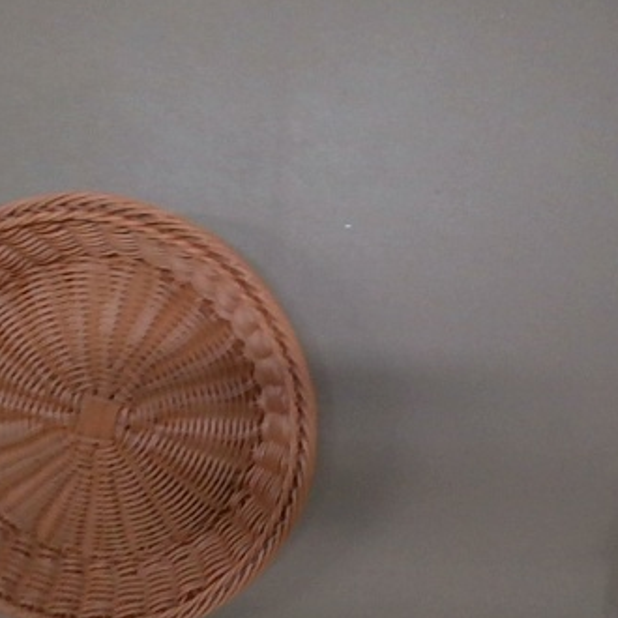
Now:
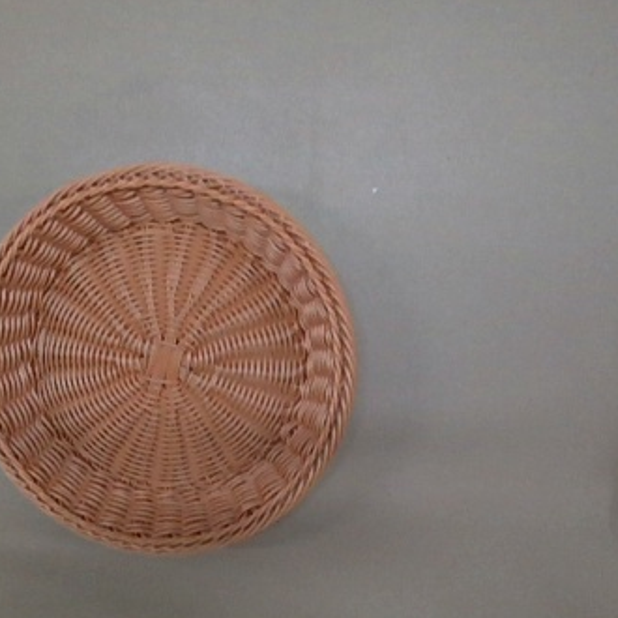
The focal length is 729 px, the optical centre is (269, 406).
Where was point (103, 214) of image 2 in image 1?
[25, 247]
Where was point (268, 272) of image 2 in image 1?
[220, 319]
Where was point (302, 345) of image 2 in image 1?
[257, 404]
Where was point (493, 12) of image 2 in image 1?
[496, 19]
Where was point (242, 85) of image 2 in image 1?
[195, 96]
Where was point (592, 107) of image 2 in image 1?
[609, 138]
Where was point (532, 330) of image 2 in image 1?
[526, 394]
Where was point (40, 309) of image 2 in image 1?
out of view
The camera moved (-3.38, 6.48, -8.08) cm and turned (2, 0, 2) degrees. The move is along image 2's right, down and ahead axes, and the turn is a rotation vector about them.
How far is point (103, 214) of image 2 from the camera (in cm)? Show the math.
In image 1: (25, 247)
Lens distortion: small
With the camera's turn undone = (25, 247) rotated by (-2, 0, -2) degrees = (22, 282)
Parallax in x = 22 - 103 = -81 px
Pixels from centre = 22 - 269 = -247 px
Depth = (focal length * move right - pixels from centre * move ahead) / parallax = (729 * (-3.38) - (-247) * (-8.08)) / (-81) = (-2464.02 - 1995.76) / (-81) = -4459.78 / (-81) = 55.1 cm
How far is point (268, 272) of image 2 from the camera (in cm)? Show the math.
In image 1: (220, 319)
Lens distortion: small
With the camera's turn undone = (220, 319) rotated by (-2, 0, -2) degrees = (218, 346)
Parallax in y = 346 - 272 = 74 px
Pixels from centre = 346 - 406 = -60 px
Depth = (focal length * move down - pixels from centre * move ahead) / parallax = (729 * 6.48 - (-60) * (-8.08)) / 74 = (4723.92 - 484.8) / 74 = 4239.12 / 74 = 57.3 cm
